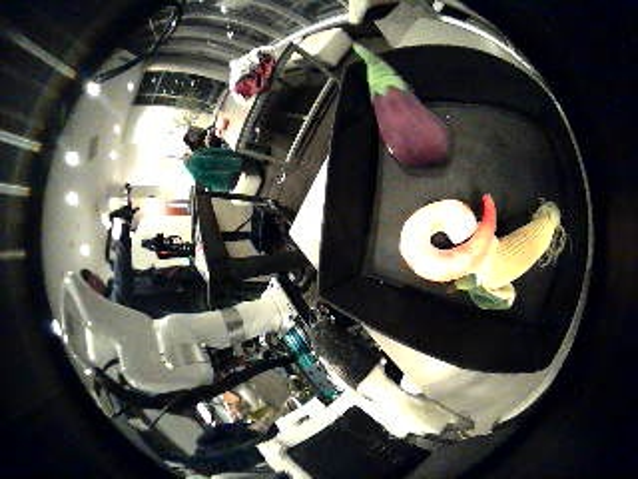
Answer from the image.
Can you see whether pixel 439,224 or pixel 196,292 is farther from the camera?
Pixel 196,292
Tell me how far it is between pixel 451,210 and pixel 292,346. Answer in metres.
0.498 m
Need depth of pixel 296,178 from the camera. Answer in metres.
1.399 m
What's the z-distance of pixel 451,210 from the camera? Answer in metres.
0.156 m
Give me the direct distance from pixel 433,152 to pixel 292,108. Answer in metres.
1.989 m
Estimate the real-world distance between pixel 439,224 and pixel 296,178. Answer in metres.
1.394 m
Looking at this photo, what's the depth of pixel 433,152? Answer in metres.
0.154 m
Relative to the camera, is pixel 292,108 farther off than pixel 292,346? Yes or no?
Yes
